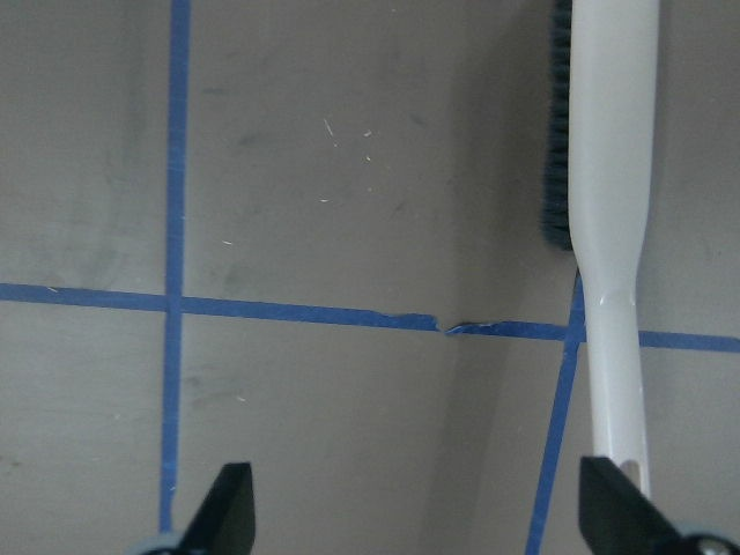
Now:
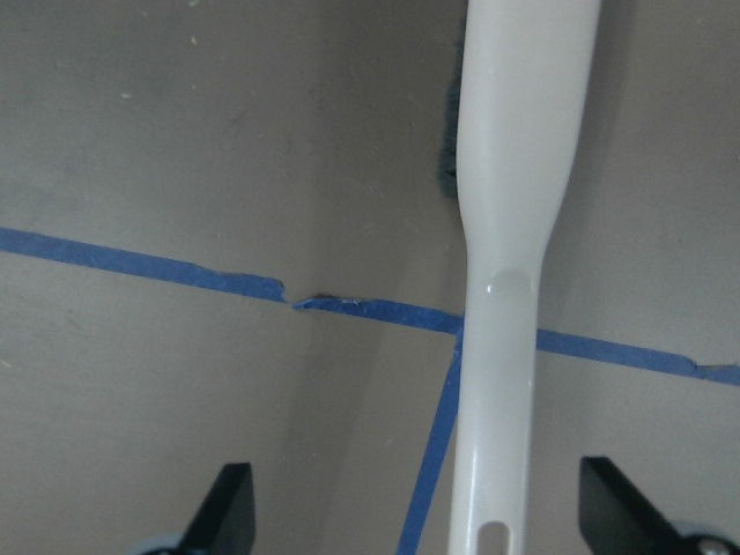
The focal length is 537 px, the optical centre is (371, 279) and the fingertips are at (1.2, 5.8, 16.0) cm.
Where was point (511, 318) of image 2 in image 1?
[620, 324]
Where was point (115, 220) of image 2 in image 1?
[317, 287]
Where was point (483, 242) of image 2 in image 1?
[594, 274]
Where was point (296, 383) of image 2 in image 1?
[450, 389]
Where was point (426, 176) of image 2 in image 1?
[533, 229]
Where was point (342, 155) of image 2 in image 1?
[473, 222]
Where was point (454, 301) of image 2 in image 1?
[561, 316]
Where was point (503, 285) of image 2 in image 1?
[611, 302]
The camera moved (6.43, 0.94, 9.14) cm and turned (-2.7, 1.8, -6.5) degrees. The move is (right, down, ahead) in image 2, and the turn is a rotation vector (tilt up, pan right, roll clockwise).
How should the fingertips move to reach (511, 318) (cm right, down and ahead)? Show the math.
In image 1: (620, 324)
Lens distortion: small
With the camera's turn undone = (620, 324) rotated by (2.7, -1.8, 6.5) degrees = (594, 325)
Parallax in x = 594 − 511 = 83 px
Pixels from centre = 594 − 371 = 223 px
Depth = (focal length × move right − pixels from centre × move ahead) ÷ parallax = (537 × 6.43 − 223 × 9.14) ÷ 83 = (3452.91 − 2038.22) ÷ 83 = 1414.69 ÷ 83 = 17.0 cm
Right of the camera = (x − centre x) × depth ÷ focal length = (511 − 371) × 17.0 ÷ 537 = 4.4 cm
Down from the camera = (y − centre y) × depth ÷ focal length = (318 − 279) × 17.0 ÷ 537 = 1.2 cm
From the fingertips = (right, down, depth) − fingertips = (4.4, 1.2, 17.0) − (1.2, 5.8, 16.0) = (3.2, -4.6, 1.0) cm
Would the fingertips close on that exact spot? no
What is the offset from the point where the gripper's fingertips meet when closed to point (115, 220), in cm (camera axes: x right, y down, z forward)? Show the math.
In image 1: (317, 287)
Lens distortion: small
With the camera's turn undone = (317, 287) rotated by (2.7, -1.8, 6.5) degrees = (301, 255)
Parallax in x = 301 − 115 = 186 px
Pixels from centre = 301 − 371 = -70 px
Depth = (focal length × move right − pixels from centre × move ahead) ÷ parallax = (537 × 6.43 − (-70) × 9.14) ÷ 186 = (3452.91 − (-639.8)) ÷ 186 = 4092.71 ÷ 186 = 22.0 cm
Right of the camera = (x − centre x) × depth ÷ focal length = (115 − 371) × 22.0 ÷ 537 = -10.5 cm
Down from the camera = (y − centre y) × depth ÷ focal length = (220 − 279) × 22.0 ÷ 537 = -2.4 cm
From the fingertips = (right, down, depth) − fingertips = (-10.5, -2.4, 22.0) − (1.2, 5.8, 16.0) = (-11.7, -8.2, 6.0) cm
Would the fingertips close on that exact spot? no
